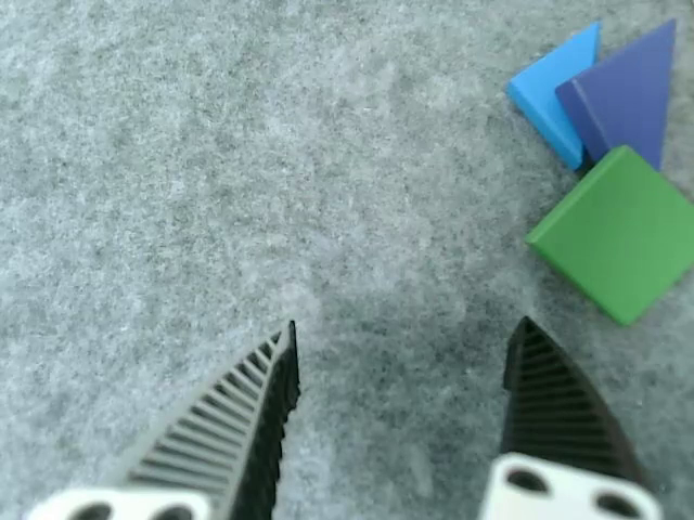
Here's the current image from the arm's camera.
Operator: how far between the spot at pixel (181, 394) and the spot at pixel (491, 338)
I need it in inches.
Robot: 3.4 in.
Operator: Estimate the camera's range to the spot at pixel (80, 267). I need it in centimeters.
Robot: 15.3 cm.
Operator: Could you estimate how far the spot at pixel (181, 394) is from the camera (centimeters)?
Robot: 13.7 cm.
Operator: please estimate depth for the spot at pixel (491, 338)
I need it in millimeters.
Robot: 126 mm.
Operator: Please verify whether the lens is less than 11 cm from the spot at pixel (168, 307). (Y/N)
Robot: N.
